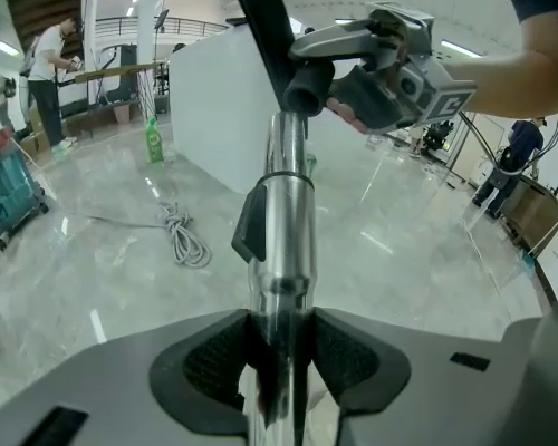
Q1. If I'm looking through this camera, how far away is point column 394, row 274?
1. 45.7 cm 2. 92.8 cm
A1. 1

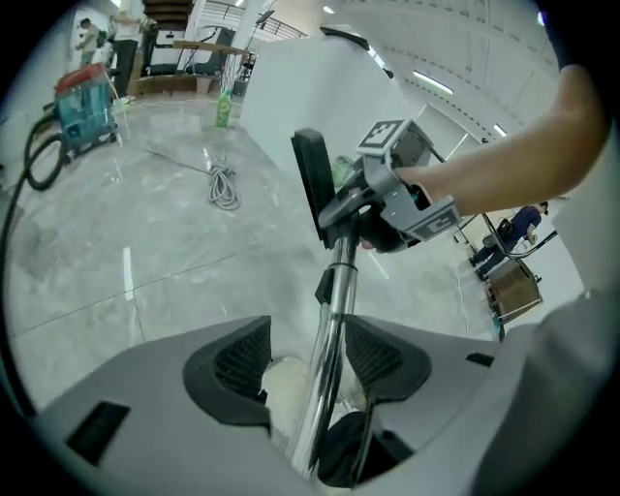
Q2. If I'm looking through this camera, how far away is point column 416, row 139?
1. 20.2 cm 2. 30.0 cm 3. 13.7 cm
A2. 3

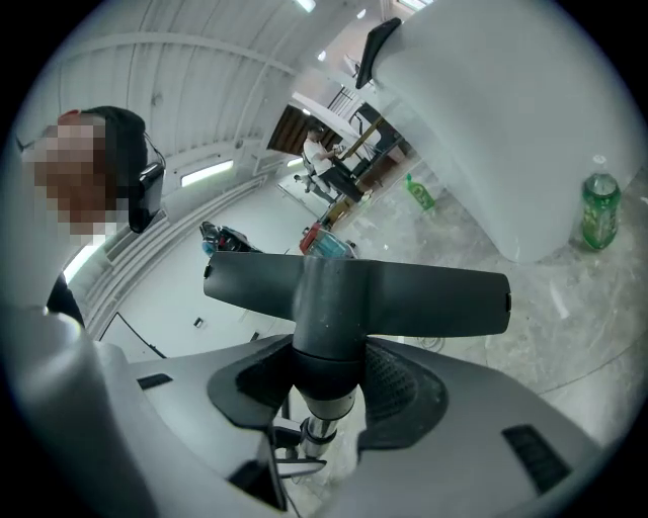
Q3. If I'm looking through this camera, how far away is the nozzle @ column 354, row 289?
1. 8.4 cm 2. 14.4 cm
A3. 1

